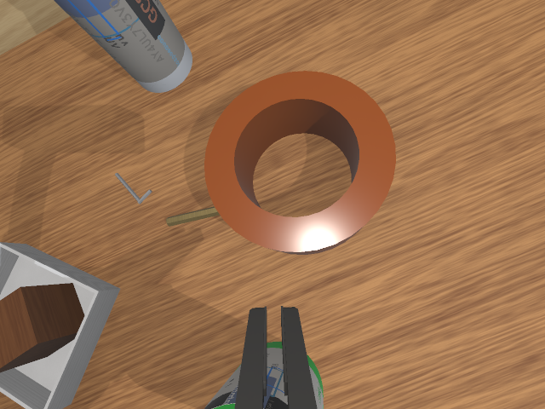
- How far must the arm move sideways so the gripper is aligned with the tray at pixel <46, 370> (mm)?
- Roughly 176 mm to the left for the tray at pixel <46, 370>.
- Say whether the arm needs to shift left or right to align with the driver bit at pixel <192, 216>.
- That's left.
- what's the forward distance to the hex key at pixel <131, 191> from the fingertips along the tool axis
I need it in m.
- I'd say 0.145 m.
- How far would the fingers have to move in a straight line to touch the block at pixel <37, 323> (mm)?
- About 183 mm from the block at pixel <37, 323>.
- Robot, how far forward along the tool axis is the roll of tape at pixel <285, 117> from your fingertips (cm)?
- Roughly 13.2 cm.
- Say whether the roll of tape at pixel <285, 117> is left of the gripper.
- No.
